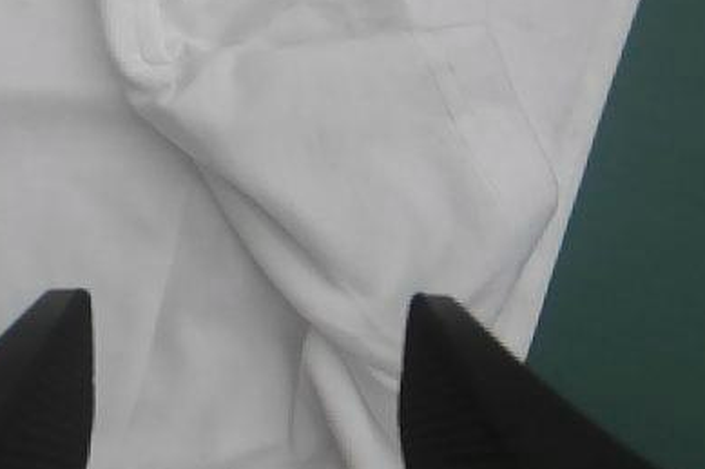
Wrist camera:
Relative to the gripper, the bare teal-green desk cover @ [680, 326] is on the right.
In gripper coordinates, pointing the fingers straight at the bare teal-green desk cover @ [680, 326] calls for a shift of 5.7 inches to the right and 3.8 inches down.
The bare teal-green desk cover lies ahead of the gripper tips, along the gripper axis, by 6.0 inches.
